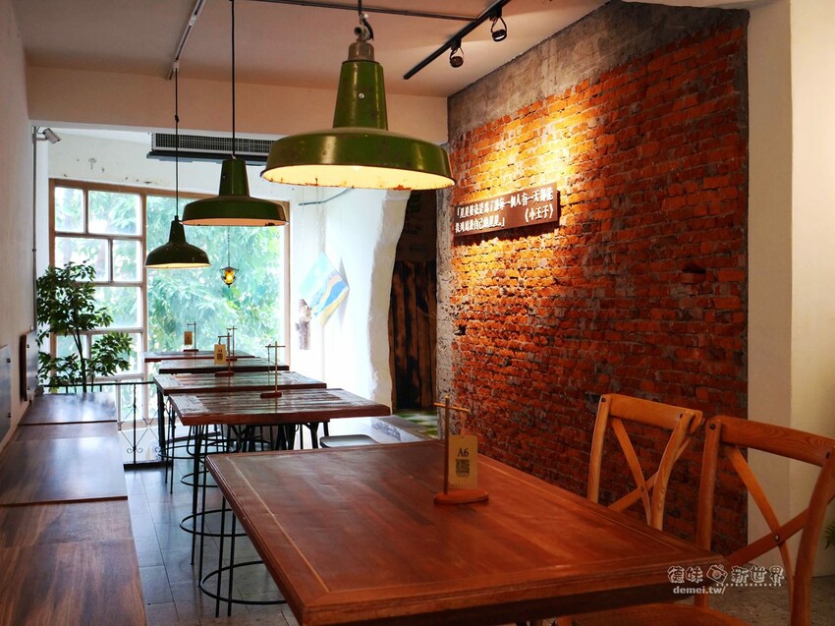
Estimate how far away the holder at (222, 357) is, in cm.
477.8
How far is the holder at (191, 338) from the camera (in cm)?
626.2
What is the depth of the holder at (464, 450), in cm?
184.6
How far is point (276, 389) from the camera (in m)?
3.53
